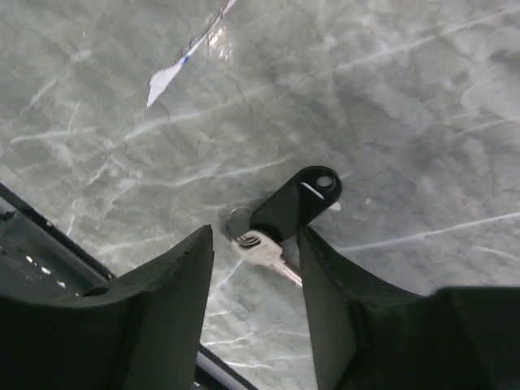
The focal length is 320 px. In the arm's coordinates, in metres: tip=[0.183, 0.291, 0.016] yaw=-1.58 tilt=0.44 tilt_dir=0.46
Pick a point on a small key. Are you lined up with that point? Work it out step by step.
Small key: at (253, 245)
Spot straight below the gripper: (254, 232)
Offset right in the image ≈ 0.000 m
Offset up in the image ≈ -0.006 m
Image right, in the arm's axes = (cos(yaw), sin(yaw)) = (cos(-1.58), sin(-1.58)) = (-0.009, -1.000)
Image up, in the arm's axes = (-sin(yaw), cos(yaw)) = (1.000, -0.009)
Move = offset right × image right + offset up × image up = 0.000 × (-0.009, -1.000) + (-0.006) × (1.000, -0.009) = (-0.006, 0.000) m
Target = tip + move = (0.183, 0.291) + (-0.006, 0.000) = (0.177, 0.291) m
Length of the move = √((-0.006)² + 0.000²) = 0.006 m
Lined up (within 0.02 m)? 0.006 < 0.02, so yes
